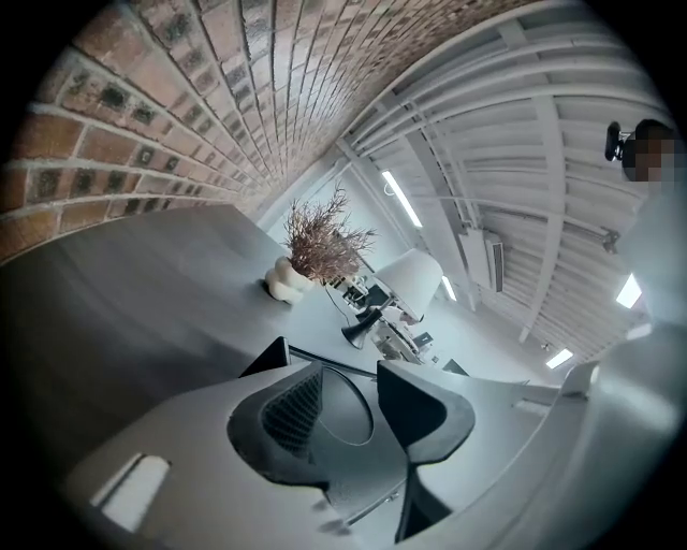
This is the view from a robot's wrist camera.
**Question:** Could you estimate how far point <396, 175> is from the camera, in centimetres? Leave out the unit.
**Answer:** 275.0

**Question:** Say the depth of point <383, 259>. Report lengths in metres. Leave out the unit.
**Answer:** 3.964

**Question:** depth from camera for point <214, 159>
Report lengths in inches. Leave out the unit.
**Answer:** 14.5

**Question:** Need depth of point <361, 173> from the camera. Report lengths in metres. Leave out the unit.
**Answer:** 2.760

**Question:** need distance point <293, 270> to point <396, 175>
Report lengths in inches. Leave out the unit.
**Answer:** 128.5

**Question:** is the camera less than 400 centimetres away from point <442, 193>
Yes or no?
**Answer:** yes

